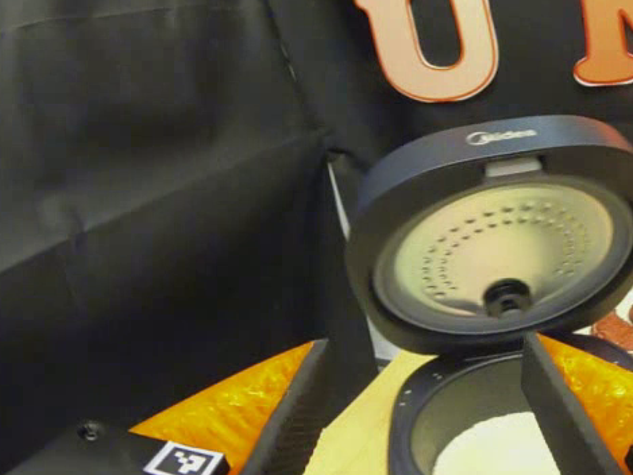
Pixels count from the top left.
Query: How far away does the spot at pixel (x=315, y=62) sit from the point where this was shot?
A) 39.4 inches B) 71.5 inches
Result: A
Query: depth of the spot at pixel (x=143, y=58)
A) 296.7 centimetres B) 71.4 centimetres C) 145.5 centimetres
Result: B
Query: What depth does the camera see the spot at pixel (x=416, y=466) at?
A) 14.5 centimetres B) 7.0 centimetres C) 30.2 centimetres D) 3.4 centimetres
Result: C
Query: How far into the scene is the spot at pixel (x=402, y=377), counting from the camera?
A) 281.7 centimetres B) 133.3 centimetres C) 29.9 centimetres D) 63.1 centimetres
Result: D
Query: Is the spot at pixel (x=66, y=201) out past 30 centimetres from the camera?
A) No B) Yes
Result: B
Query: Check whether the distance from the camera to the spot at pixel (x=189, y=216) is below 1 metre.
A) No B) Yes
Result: B
